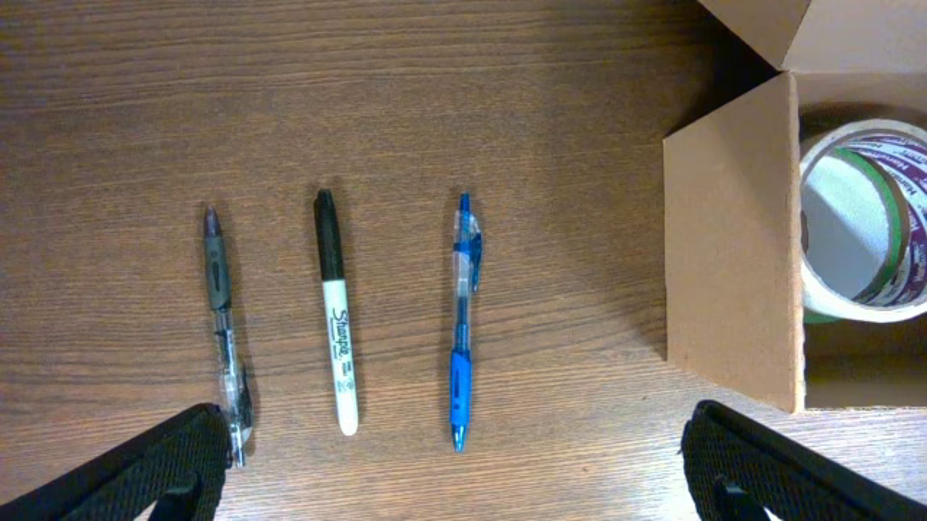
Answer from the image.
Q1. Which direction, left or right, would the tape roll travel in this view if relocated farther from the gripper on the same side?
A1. right

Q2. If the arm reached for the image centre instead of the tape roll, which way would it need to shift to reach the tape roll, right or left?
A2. right

